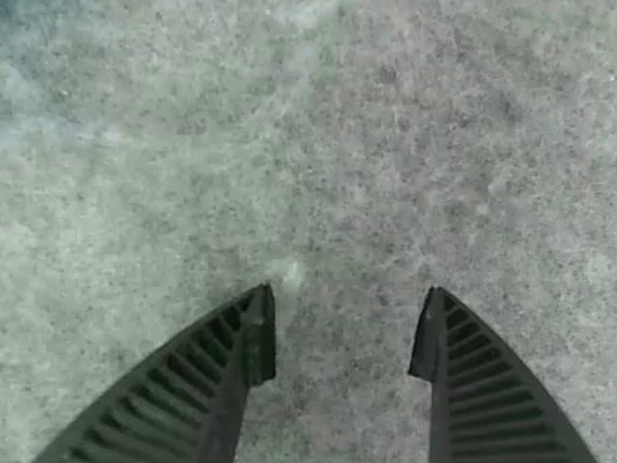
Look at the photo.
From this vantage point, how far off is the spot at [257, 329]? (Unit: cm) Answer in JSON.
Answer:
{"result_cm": 11.1}
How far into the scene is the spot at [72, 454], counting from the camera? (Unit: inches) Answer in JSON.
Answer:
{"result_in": 3.3}
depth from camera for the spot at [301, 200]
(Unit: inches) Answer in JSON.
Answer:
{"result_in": 5.3}
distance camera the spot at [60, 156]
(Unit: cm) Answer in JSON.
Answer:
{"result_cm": 13.0}
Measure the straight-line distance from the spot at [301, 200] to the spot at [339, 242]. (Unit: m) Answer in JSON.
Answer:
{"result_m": 0.013}
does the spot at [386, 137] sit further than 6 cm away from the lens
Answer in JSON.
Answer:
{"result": true}
